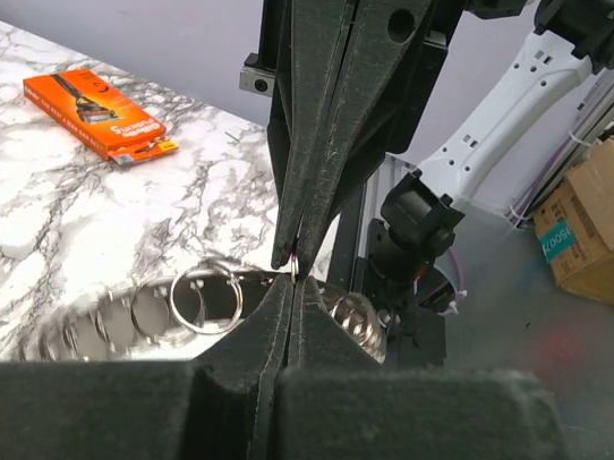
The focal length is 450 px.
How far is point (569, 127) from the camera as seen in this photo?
0.72 metres

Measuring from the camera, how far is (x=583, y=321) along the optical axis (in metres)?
0.67

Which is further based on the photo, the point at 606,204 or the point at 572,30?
the point at 606,204

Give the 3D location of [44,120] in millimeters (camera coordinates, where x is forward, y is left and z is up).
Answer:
(599, 353, 147)

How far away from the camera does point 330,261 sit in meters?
0.58

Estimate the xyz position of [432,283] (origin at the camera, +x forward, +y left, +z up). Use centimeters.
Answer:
(61.0, -17.3, -7.4)

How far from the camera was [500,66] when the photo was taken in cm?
69.6

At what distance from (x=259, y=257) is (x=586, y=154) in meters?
0.57

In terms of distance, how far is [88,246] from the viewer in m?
0.48

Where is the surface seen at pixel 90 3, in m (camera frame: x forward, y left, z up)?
(0.749, 0.367, 0.382)

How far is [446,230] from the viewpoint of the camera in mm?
496

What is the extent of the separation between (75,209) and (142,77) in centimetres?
34.7

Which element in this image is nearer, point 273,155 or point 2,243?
point 273,155

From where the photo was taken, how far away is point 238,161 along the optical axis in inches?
26.64

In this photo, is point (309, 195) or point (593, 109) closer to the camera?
point (309, 195)

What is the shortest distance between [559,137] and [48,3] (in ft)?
2.96

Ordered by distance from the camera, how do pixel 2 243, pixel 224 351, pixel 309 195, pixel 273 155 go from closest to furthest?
pixel 224 351
pixel 309 195
pixel 273 155
pixel 2 243

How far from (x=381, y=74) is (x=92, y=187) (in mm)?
496

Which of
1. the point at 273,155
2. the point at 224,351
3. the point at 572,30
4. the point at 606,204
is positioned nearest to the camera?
the point at 224,351

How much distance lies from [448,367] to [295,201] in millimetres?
451

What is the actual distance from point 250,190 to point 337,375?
0.61m

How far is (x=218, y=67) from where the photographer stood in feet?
2.53

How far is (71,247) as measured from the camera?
468mm
